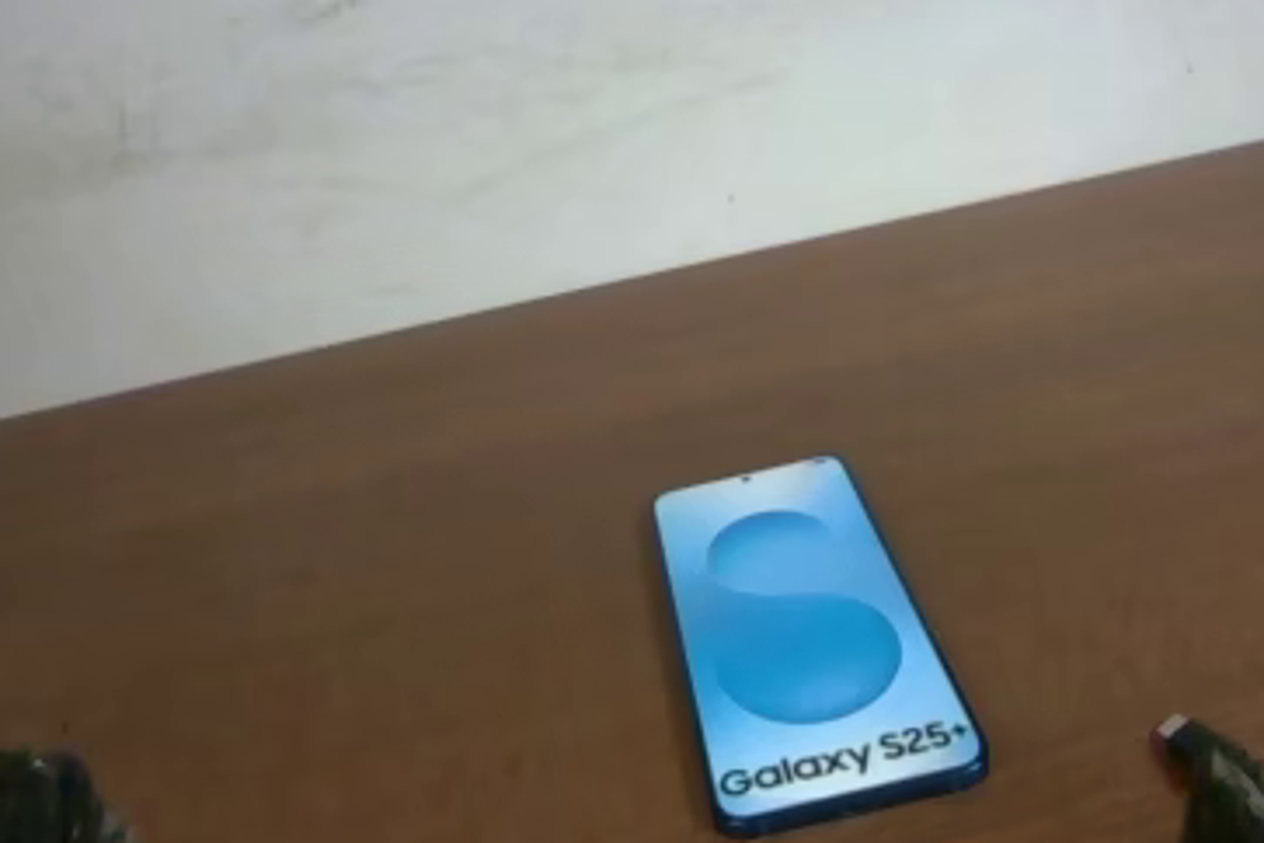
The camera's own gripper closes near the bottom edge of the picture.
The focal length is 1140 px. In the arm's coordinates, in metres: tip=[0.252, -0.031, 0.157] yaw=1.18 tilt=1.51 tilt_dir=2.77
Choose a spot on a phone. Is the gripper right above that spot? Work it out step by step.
Phone: at (837, 722)
Where the gripper would land: below the picture
Gap right in the picture ≈ 0.020 m
Gap up in the picture ≈ 0.167 m
Picture right, in the arm's axes = (cos(yaw), sin(yaw)) = (cos(1.18), sin(1.18)) = (0.381, 0.925)
Picture up, in the arm's axes = (-sin(yaw), cos(yaw)) = (-0.925, 0.381)
Move = gap right × picture right + gap up × picture up = 0.020 × (0.381, 0.925) + 0.167 × (-0.925, 0.381) = (-0.147, 0.082) m
New position = tip + move = (0.252, -0.031) + (-0.147, 0.082) = (0.105, 0.051) m
Distance to move = √((-0.147)² + 0.082²) = 0.168 m
Lined up (within 0.02 m)? 0.168 ≥ 0.02, so no
